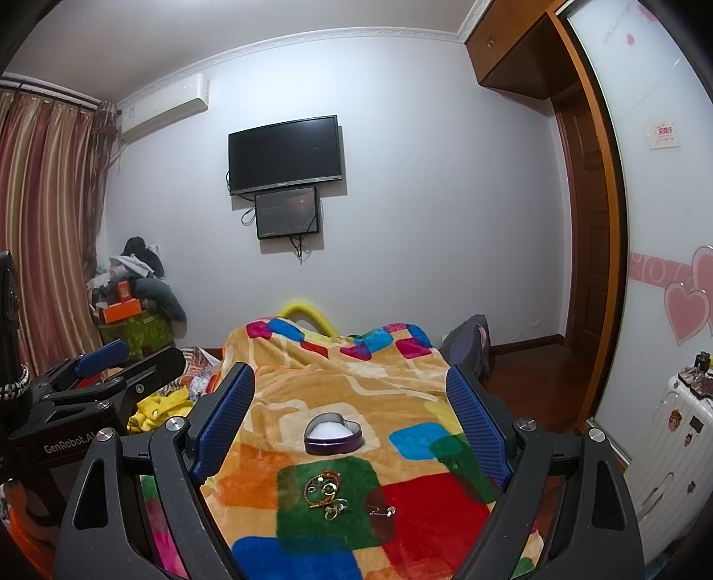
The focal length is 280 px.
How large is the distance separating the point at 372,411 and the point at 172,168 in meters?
2.063

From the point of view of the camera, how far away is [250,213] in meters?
1.651

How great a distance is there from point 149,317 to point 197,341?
0.438m

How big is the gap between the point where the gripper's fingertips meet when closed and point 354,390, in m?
0.499

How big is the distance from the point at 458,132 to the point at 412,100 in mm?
378

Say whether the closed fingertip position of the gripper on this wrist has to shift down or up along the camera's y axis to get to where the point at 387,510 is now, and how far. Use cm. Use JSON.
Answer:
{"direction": "down", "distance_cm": 24.4}

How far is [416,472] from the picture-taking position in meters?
0.336

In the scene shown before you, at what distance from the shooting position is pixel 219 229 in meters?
1.674

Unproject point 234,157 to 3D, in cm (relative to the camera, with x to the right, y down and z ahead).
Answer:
(-72.1, -88.1, 149.7)

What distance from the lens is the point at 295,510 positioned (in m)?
0.281

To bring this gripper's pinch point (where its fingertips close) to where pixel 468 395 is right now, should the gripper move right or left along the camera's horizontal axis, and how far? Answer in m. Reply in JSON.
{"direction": "right", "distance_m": 0.046}

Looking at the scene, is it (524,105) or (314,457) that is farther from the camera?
(524,105)

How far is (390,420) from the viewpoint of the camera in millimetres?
490

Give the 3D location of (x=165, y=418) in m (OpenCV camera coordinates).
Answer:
(-0.511, 0.345, 0.593)

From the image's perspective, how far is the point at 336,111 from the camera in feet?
4.914

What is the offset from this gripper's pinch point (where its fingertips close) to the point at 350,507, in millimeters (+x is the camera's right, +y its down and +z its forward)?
(3, 247, 161)

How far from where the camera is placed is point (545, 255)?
166.7cm

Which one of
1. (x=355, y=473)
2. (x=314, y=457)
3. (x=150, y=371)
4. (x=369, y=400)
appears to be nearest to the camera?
(x=150, y=371)

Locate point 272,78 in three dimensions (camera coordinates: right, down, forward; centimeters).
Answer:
(-53.0, -152.2, 143.6)

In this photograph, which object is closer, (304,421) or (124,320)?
(304,421)

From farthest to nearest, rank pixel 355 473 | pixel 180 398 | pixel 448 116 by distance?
pixel 448 116 → pixel 180 398 → pixel 355 473

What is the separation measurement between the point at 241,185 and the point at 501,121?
73.29 inches

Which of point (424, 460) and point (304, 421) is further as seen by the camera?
point (304, 421)

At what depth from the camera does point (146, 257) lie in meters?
1.606

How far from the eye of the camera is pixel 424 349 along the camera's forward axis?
0.932 metres

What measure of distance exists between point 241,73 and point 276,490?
2308 millimetres

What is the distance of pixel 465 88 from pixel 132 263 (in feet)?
8.722
